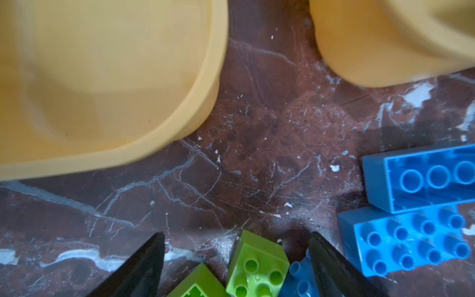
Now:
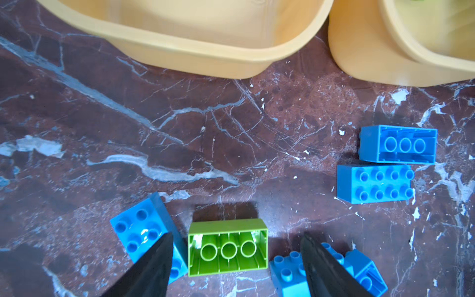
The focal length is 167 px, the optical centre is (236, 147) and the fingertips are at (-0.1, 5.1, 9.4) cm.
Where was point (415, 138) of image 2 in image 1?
[457, 160]
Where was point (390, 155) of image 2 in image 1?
[413, 197]
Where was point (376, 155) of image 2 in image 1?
[389, 203]
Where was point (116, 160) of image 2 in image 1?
[68, 257]
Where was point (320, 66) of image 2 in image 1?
[285, 89]
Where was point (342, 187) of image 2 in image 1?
[351, 244]
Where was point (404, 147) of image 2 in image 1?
[436, 180]
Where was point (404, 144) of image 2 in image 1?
[437, 175]
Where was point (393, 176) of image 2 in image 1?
[425, 229]
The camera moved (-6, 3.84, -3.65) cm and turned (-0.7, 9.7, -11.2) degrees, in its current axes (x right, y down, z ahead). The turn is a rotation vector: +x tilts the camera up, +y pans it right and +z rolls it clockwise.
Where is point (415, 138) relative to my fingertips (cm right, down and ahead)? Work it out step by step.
In image 1: (457, 160)
Lens distortion: small
With the camera's turn undone = (457, 160) rotated by (0.7, -9.7, 11.2) degrees = (388, 189)
Disparity in y = 189 − 138 = 51 px
Pixels from centre = 189 − 147 = 42 px
Depth = (focal length × move down − pixels from centre × move ahead) ÷ disparity = (167 × 3.84 − 42 × (-3.65)) ÷ 51 = (641.28 − (-153.3)) ÷ 51 = 794.58 ÷ 51 = 15.6 cm
Right of the camera = (x − centre x) × depth ÷ focal length = (415 − 236) × 15.6 ÷ 167 = 16.7 cm
Down from the camera = (y − centre y) × depth ÷ focal length = (138 − 147) × 15.6 ÷ 167 = -0.8 cm
Offset = (right, down, depth) − fingertips = (16.7, -0.8, 15.6) − (-0.1, 5.1, 9.4) = (16.8, -5.9, 6.2) cm
If I closed now, would that point be between the fingertips? no
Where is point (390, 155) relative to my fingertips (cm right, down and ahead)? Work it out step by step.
In image 1: (413, 197)
Lens distortion: small
With the camera's turn undone = (413, 197) rotated by (0.7, -9.7, 11.2) degrees = (351, 214)
Disparity in y = 214 − 155 = 59 px
Pixels from centre = 214 − 147 = 67 px
Depth = (focal length × move down − pixels from centre × move ahead) ÷ disparity = (167 × 3.84 − 67 × (-3.65)) ÷ 59 = (641.28 − (-244.55)) ÷ 59 = 885.83 ÷ 59 = 15.0 cm
Right of the camera = (x − centre x) × depth ÷ focal length = (390 − 236) × 15.0 ÷ 167 = 13.8 cm
Down from the camera = (y − centre y) × depth ÷ focal length = (155 − 147) × 15.0 ÷ 167 = 0.7 cm
Offset = (right, down, depth) − fingertips = (13.8, 0.7, 15.0) − (-0.1, 5.1, 9.4) = (13.9, -4.4, 5.6) cm
If I closed now, would that point be between the fingertips? no
